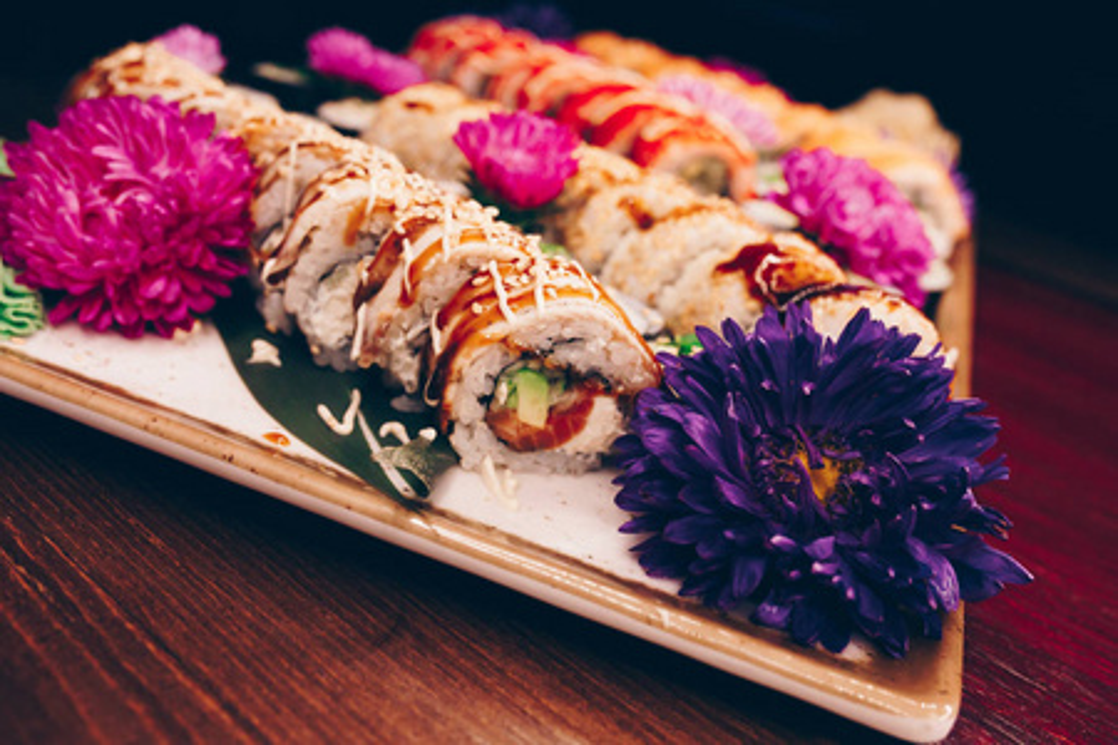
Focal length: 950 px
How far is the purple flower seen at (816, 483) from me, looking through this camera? 18.3 cm.
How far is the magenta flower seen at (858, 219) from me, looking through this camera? 29.6 cm.
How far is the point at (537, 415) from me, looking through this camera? 20.1 cm.
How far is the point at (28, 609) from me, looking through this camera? 16.2 cm.
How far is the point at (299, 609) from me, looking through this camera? 17.3 cm.
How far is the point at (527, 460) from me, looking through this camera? 20.4 cm.
